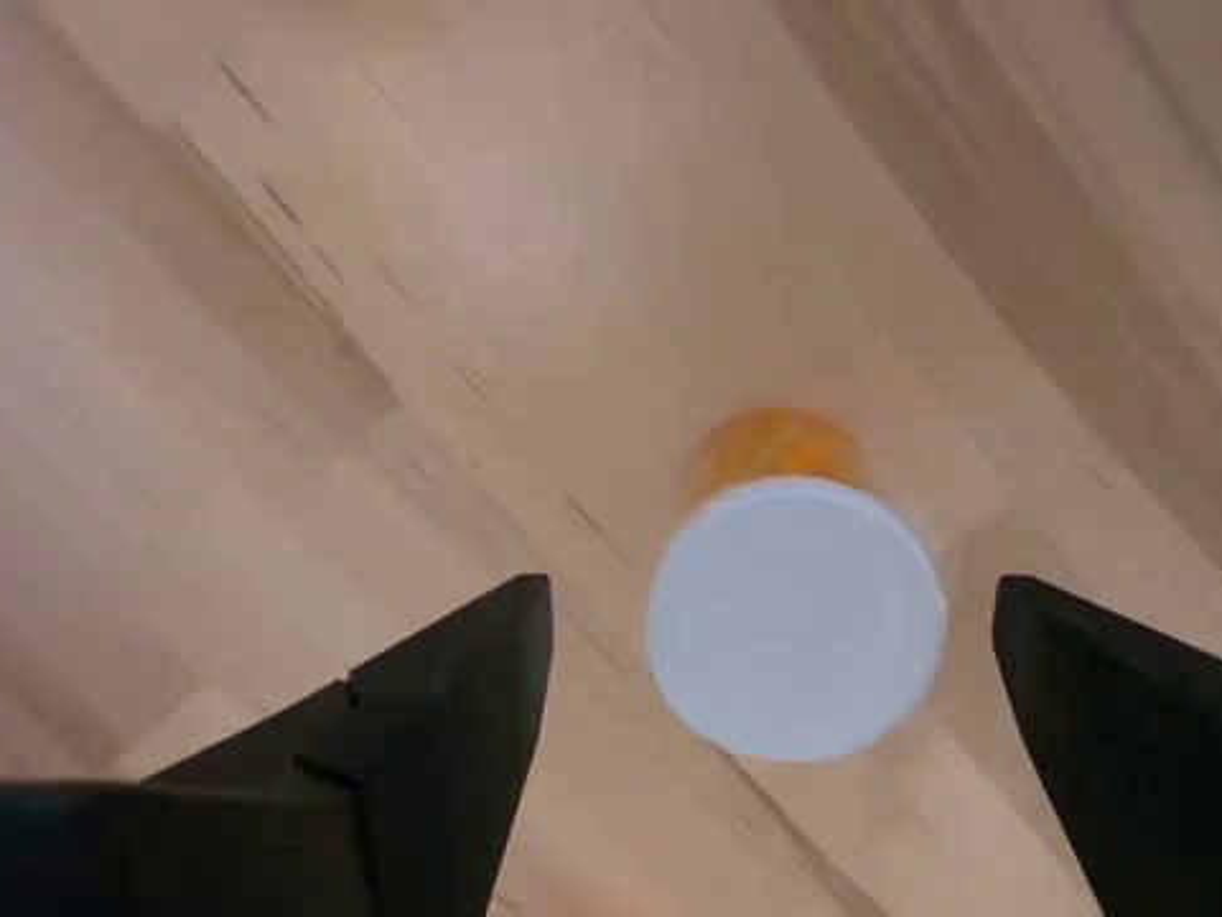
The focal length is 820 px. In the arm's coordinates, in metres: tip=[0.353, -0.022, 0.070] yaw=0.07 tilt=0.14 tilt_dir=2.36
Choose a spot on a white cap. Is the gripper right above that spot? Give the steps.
White cap: at (798, 620)
Spot straight below the gripper: (785, 570)
Gap right in the image ~ 0.001 m
Gap up in the image ~ -0.008 m
Image right, in the arm's axes = (cos(yaw), sin(yaw)) = (cos(0.07), sin(0.07)) = (0.998, 0.070)
Image up, in the arm's axes = (-sin(yaw), cos(yaw)) = (-0.070, 0.998)
Move = gap right * image right + gap up * image up = 0.001 * (0.998, 0.070) + (-0.008) * (-0.070, 0.998) = (0.002, -0.008) m
Target = tip + move = (0.353, -0.022) + (0.002, -0.008) = (0.355, -0.030) m
Distance to move = sqrt(0.002**2 + (-0.008)**2) = 0.008 m
Lined up (within 0.02 m)? 0.008 < 0.02, so yes
